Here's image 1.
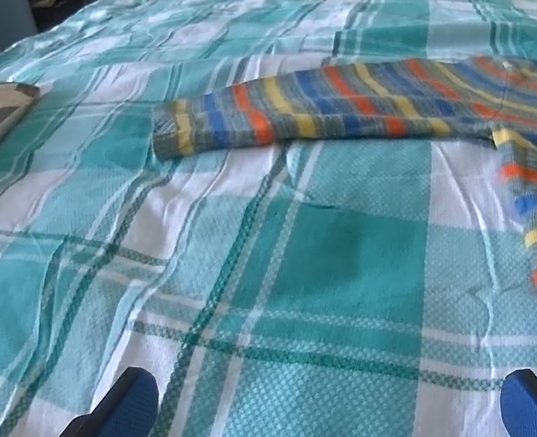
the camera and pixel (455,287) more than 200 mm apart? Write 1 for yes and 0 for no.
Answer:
0
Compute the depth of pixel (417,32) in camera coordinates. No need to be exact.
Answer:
401 mm
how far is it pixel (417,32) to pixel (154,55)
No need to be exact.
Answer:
312 mm
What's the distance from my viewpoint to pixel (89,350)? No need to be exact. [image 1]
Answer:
174 mm
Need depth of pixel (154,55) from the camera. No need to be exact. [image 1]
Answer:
476 mm
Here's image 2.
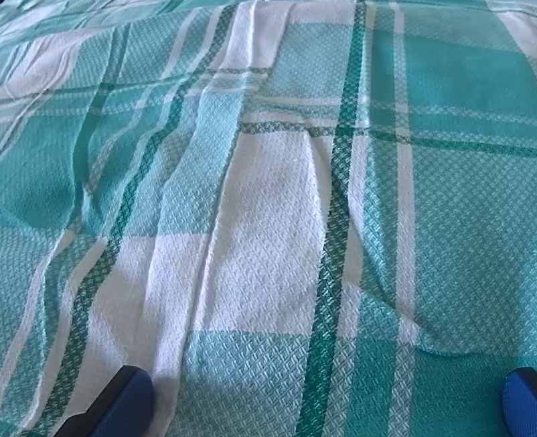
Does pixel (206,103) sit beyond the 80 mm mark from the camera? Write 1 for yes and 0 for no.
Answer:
1
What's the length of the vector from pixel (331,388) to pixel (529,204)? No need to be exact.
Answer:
86 mm
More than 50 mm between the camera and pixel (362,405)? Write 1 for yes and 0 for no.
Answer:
1
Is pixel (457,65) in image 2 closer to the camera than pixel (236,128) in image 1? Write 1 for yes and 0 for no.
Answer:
1
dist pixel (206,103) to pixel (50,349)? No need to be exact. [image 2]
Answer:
116 mm
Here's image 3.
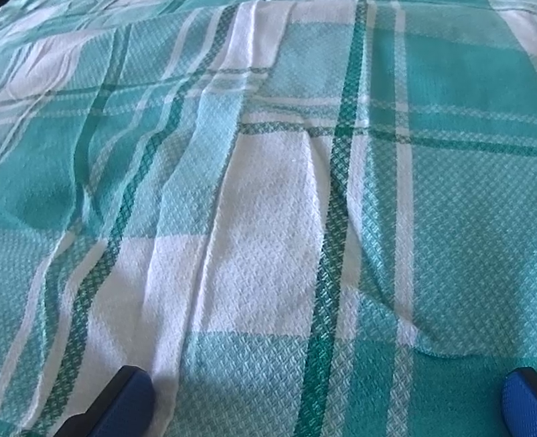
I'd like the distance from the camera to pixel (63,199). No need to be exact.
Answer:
150 mm
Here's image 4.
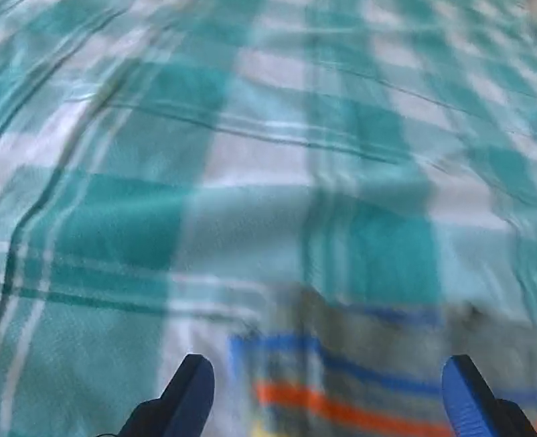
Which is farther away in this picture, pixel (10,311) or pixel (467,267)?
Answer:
pixel (467,267)
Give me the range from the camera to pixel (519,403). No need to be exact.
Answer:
210 mm
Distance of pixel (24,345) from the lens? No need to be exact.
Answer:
176 mm
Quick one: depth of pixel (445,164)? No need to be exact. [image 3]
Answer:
128 mm
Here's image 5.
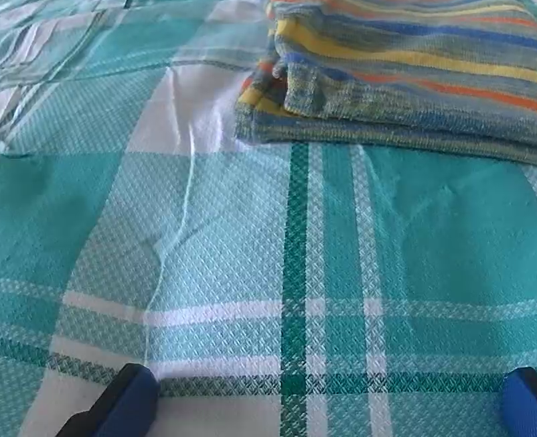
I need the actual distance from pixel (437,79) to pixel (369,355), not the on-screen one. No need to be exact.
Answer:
143 mm
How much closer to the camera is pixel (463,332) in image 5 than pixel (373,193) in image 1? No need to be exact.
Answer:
125 mm
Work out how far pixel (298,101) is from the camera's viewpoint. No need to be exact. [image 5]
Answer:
161 mm
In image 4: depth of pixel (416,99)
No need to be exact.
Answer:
460 mm
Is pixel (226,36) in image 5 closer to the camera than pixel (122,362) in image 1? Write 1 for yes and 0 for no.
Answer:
0
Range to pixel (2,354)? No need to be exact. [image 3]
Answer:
106 mm
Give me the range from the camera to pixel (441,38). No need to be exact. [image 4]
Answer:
671 mm
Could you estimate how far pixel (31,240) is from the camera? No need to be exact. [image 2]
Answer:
137 mm
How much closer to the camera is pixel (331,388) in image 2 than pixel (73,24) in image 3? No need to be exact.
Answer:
237 mm
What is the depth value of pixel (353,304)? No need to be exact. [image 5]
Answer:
111 mm
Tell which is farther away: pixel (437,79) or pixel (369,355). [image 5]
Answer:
pixel (437,79)
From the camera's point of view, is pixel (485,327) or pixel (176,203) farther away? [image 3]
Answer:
pixel (176,203)
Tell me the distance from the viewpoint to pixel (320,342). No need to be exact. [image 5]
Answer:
103 mm
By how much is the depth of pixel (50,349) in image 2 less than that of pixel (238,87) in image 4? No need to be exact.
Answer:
265 mm
